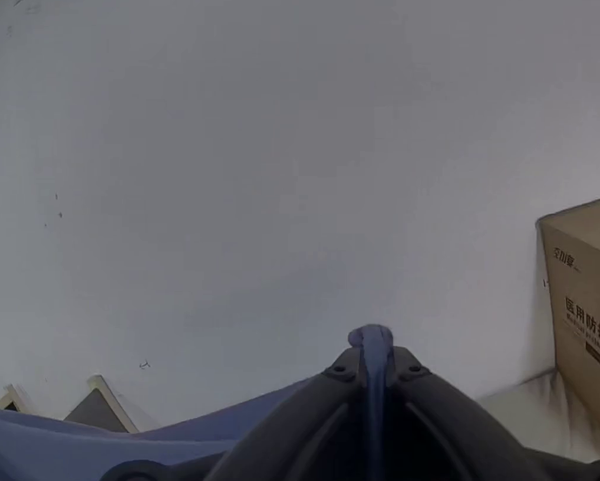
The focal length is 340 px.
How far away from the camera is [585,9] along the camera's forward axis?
0.504 meters

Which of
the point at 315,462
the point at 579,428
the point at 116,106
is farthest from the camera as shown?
the point at 116,106

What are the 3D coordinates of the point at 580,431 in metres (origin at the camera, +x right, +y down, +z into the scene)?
(0.647, 0.499, 0.532)

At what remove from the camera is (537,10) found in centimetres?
54.8

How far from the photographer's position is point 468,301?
2.555 ft

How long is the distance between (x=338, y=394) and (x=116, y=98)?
998mm

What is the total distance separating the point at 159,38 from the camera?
0.750 m

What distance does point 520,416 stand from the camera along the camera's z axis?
691 millimetres

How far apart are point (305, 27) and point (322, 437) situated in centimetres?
81.6

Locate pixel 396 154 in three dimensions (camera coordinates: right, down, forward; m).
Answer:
(0.217, -0.195, 0.721)

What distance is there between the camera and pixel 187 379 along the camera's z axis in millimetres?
998

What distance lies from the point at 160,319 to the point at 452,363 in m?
0.854

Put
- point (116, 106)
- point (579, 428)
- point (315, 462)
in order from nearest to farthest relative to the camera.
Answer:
1. point (315, 462)
2. point (579, 428)
3. point (116, 106)

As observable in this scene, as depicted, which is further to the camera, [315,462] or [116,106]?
[116,106]

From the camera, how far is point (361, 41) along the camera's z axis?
668 millimetres

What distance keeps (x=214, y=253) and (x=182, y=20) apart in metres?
0.613

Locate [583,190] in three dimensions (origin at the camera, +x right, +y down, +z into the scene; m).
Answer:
(0.728, -0.121, 0.643)

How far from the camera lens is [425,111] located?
0.682 metres

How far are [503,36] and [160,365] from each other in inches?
53.30

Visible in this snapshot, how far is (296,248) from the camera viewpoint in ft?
2.693

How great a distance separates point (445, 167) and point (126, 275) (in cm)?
93.4

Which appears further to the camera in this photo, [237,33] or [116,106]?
[116,106]

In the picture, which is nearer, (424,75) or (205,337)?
(424,75)
